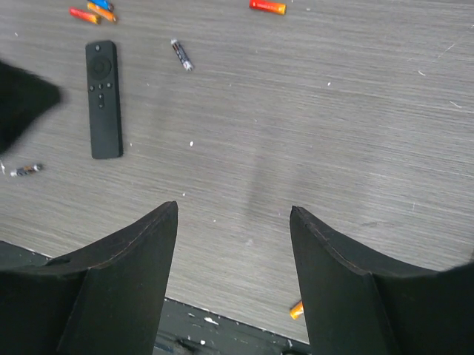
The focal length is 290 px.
**How far does the remote at (101, 53) lie from the point of view of this shot?
(1) 20.1 cm
(2) 36.6 cm**
2

**What would a ruler say the remote at (101, 53) is, lengthwise?
(1) 4.7 cm
(2) 2.7 cm
(3) 15.0 cm
(4) 8.4 cm**
3

**The red-orange battery at (79, 14) — depth?
(1) 78.2 cm
(2) 37.4 cm
(3) 163.2 cm
(4) 17.9 cm**
2

